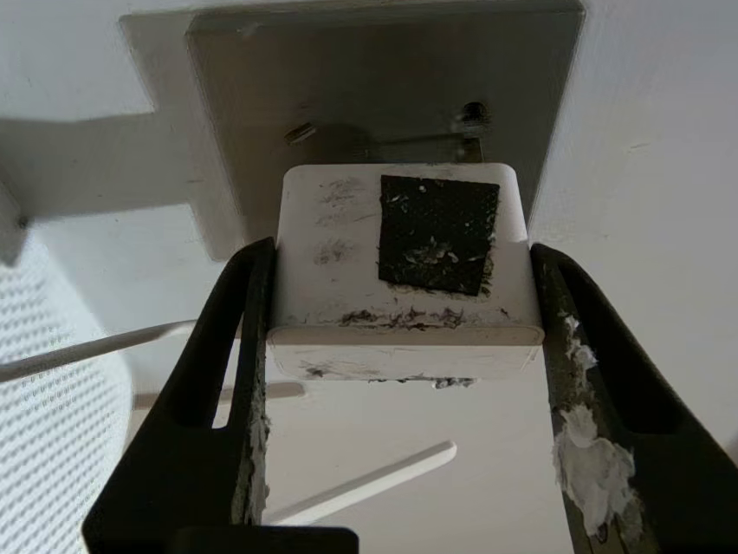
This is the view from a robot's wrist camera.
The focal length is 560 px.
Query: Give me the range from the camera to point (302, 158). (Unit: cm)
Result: About 16.1 centimeters.
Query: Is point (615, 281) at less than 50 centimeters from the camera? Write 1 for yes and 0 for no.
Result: 1
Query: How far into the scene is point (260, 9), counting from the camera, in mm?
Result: About 137 millimeters.
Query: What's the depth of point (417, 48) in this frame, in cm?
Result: About 14.2 centimeters.
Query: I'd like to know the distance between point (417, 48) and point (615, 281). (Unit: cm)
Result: About 13.5 centimeters.
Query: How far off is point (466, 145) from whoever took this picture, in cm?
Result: About 16.3 centimeters.
